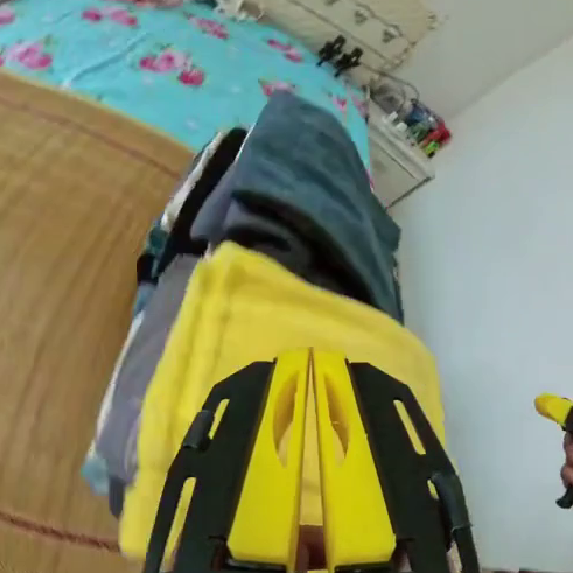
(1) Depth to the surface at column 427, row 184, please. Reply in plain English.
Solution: 1910 mm from the camera.
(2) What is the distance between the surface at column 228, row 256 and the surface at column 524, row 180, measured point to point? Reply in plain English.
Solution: roughly 1632 mm
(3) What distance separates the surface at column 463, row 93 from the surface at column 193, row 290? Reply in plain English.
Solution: My estimate is 2317 mm.
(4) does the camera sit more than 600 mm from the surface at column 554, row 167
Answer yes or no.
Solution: yes
